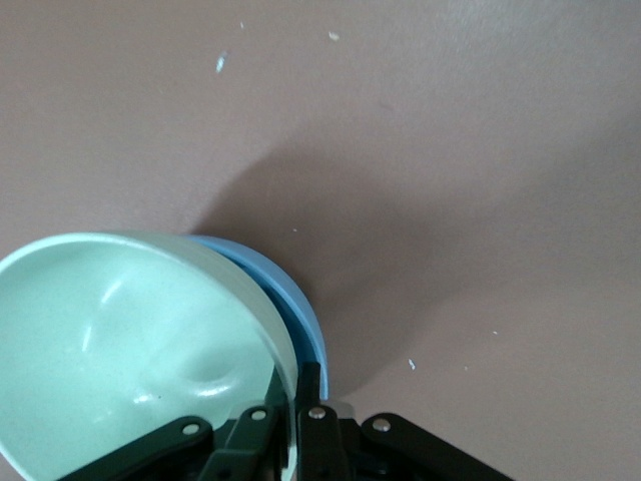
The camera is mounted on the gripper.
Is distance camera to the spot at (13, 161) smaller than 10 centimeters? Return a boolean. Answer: False
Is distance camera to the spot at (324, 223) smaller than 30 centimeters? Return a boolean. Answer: True
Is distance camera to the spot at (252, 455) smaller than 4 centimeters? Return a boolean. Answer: False
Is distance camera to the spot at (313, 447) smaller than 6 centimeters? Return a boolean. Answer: False
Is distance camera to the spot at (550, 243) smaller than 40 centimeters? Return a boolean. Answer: True
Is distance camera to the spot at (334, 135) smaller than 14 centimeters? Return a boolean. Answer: False
